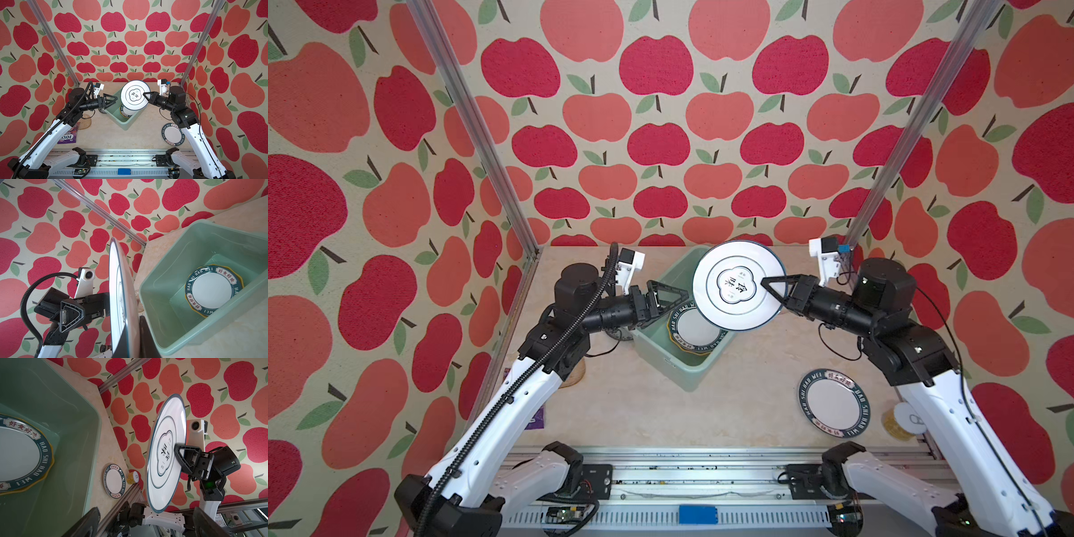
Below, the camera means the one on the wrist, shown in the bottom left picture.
Prompt: What's the forward offset of the held plate at column 164, row 456 from the fingertips along the tool axis?
Response: About 0.097 m

Prompt: Which side of the fingers is the held plate at column 164, row 456 on, and how far over?
Response: Right by 0.033 m

